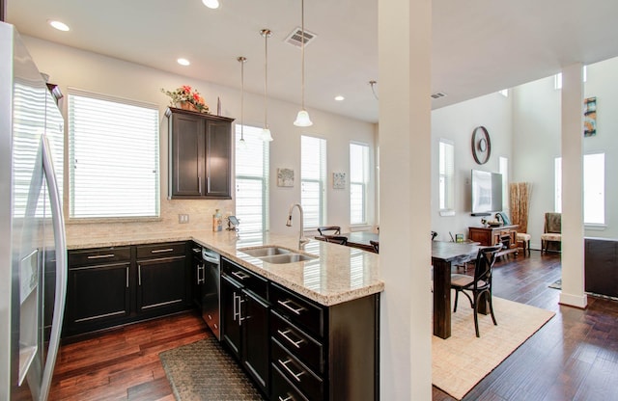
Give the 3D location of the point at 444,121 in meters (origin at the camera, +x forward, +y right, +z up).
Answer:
(6.34, 3.18, 1.84)

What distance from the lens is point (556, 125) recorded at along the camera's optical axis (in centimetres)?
715

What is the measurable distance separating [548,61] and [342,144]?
127 inches

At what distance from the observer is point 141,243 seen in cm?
301

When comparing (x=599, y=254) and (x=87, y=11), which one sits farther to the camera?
(x=599, y=254)

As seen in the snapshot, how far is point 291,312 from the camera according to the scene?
1515 mm

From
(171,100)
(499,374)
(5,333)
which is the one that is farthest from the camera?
(171,100)

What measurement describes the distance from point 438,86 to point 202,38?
3366 millimetres

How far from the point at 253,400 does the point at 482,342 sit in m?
2.19

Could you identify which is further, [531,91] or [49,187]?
[531,91]

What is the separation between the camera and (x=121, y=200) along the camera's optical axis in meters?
3.38

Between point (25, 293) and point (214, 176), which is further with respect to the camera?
point (214, 176)

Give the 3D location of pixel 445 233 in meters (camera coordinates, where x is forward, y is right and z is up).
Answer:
(6.24, 3.15, -0.77)

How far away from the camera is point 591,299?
3.75 metres

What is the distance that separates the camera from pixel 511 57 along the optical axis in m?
3.29

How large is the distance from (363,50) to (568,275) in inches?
154

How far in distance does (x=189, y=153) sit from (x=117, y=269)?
61.8 inches

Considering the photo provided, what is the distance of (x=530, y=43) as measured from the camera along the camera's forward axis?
9.84ft

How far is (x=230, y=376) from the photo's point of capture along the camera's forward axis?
7.08 ft

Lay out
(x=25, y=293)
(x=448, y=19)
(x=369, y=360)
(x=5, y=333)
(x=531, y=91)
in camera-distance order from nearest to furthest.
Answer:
(x=5, y=333)
(x=25, y=293)
(x=369, y=360)
(x=448, y=19)
(x=531, y=91)

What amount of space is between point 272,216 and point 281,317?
10.0ft

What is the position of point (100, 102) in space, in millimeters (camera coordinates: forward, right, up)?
(3271, -2512, 1183)

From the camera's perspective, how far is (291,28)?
2.72 m
